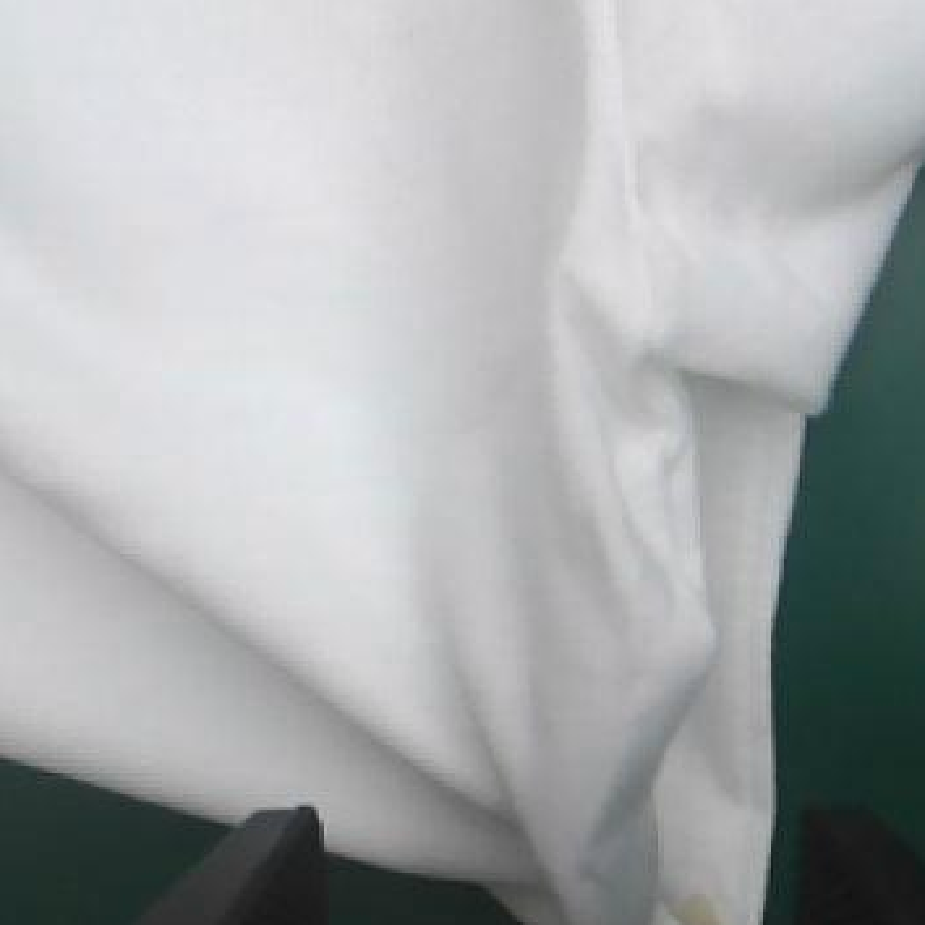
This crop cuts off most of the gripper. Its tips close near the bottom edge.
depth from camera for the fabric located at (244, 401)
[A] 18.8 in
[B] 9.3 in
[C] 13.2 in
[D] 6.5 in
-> D
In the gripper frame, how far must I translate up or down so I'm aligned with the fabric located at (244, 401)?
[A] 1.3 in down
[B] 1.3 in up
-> B
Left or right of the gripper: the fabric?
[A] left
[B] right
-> A
